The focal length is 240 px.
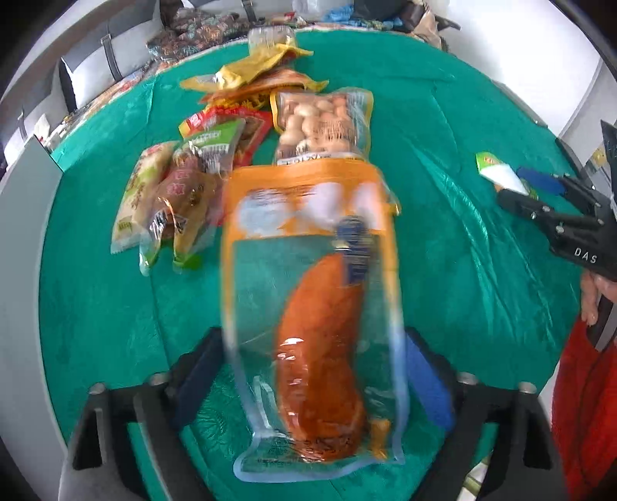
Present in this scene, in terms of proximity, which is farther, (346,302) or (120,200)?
(120,200)

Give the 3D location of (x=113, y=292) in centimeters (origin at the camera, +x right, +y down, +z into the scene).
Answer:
(-15.2, 2.1, 13.4)

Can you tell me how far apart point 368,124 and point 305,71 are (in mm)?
170

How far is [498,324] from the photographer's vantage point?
12.6cm

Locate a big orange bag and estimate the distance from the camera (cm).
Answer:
(312, 308), 10.2 cm

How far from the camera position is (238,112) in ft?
0.595

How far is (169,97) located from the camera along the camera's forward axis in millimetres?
244

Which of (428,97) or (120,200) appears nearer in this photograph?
(120,200)

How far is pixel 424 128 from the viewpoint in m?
0.200

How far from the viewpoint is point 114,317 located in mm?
127

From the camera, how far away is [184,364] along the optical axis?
78 millimetres

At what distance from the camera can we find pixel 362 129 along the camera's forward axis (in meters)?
0.170

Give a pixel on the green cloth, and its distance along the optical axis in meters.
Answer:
(444, 231), 0.152 meters

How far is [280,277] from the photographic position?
0.387 feet

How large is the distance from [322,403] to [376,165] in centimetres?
17.0

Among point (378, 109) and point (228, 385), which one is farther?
point (378, 109)

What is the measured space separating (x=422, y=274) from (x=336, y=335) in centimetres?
7.7

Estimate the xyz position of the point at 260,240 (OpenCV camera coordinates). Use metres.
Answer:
(-0.027, -0.013, 0.123)
